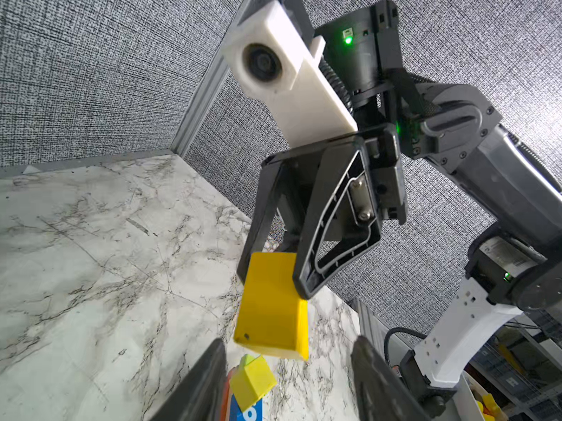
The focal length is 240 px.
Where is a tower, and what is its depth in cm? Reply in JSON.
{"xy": [250, 383], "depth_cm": 22.5}
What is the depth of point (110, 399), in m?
0.24
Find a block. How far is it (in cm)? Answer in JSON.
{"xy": [270, 309], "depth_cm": 10.5}
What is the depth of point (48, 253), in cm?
29.9
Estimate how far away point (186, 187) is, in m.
0.59
